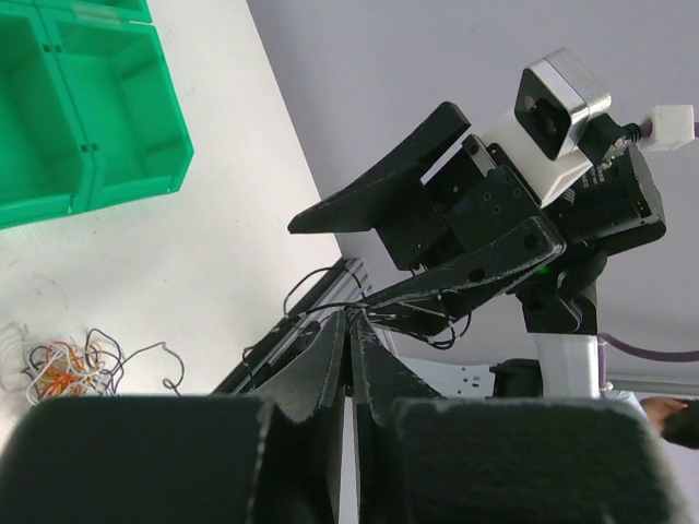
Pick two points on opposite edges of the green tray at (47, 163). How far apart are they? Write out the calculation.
Physical size ≈ 16.1 cm
Opposite edges: (47, 37), (47, 217)
Size in pixels = 217 - 37 = 180 px
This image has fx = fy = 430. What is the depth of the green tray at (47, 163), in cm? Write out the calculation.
Distance = focal length · physical size / size in pixels = 430 · 16.1 / 180 = 38.5 cm
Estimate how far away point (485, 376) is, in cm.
57.1
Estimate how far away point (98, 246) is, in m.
0.479
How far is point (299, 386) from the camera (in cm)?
8.1
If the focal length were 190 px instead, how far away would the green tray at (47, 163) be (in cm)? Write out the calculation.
Distance = focal length · physical size / size in pixels = 190 · 16.1 / 180 = 17.0 cm
